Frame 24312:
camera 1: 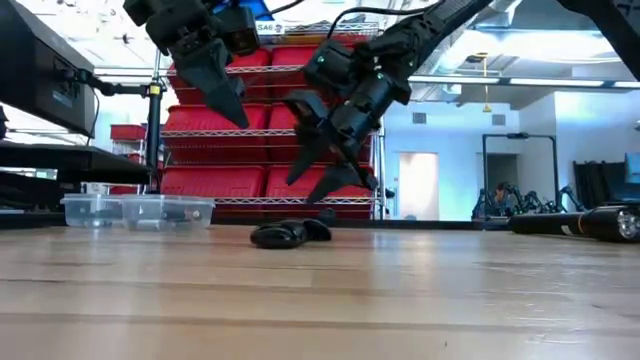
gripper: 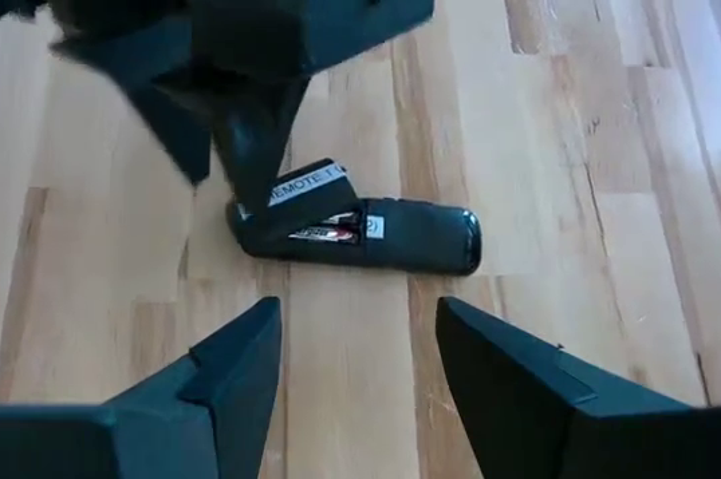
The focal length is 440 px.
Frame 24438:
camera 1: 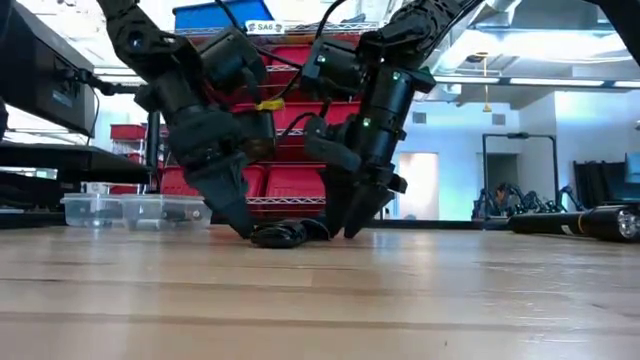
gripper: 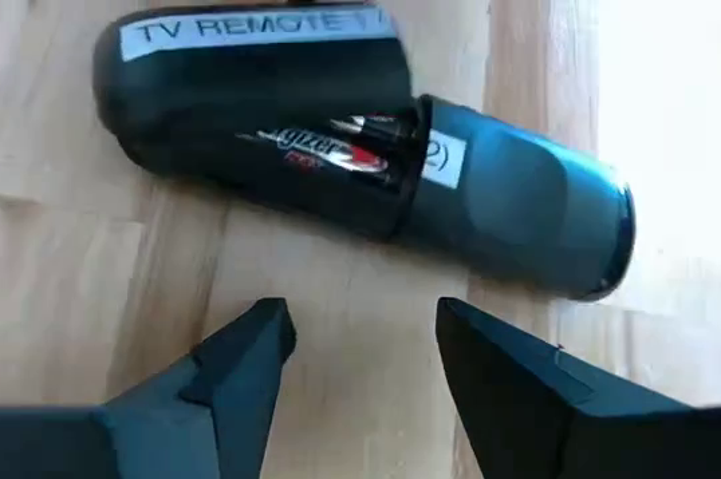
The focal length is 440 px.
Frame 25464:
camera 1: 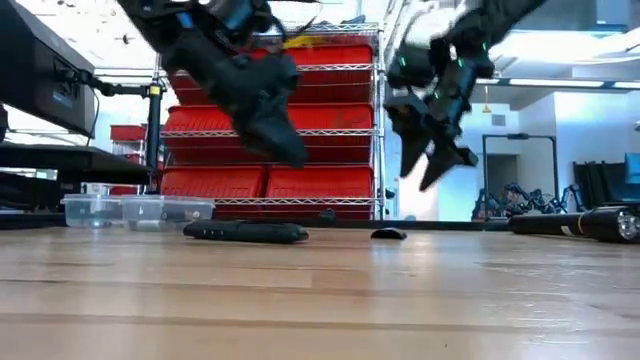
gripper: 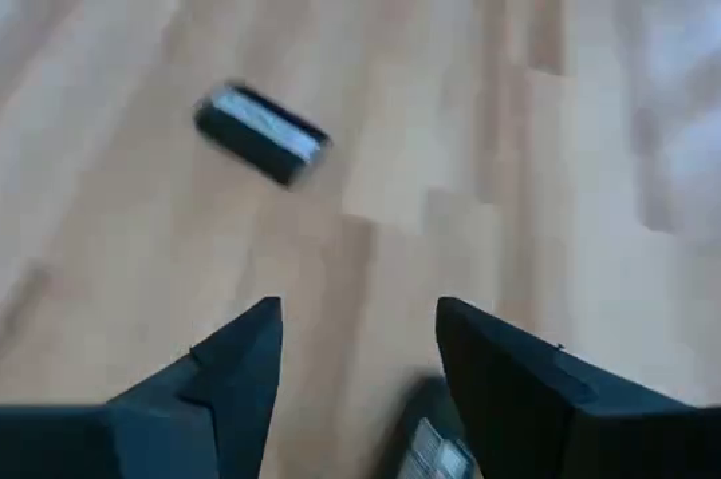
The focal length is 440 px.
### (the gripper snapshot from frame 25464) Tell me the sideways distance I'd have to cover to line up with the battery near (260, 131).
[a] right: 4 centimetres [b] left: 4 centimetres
[b]

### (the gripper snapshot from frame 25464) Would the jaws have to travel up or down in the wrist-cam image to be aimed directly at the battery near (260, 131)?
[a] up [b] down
[a]

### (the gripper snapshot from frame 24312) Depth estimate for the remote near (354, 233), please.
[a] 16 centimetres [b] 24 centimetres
[b]

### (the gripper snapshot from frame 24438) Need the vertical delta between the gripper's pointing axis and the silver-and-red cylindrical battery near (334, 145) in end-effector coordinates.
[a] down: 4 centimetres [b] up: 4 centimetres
[b]

